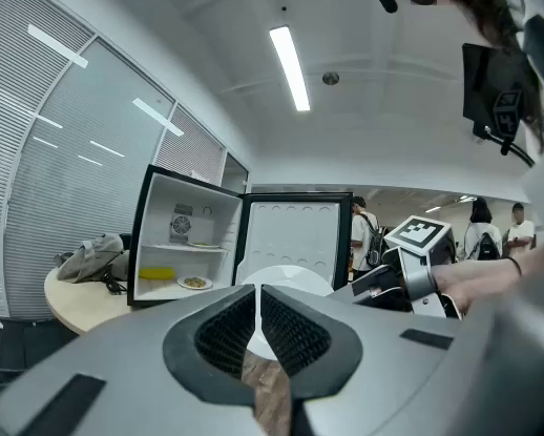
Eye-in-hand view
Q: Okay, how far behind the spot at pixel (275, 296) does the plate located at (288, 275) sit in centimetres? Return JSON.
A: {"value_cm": 14.7}
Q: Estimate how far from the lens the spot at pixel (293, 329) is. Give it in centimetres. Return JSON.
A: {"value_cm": 7.7}
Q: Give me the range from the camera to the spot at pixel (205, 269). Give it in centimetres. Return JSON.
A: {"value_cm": 75.6}
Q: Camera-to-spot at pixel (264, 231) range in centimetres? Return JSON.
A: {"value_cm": 60.8}
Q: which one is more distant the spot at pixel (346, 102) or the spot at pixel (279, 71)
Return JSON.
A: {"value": "spot at pixel (346, 102)"}
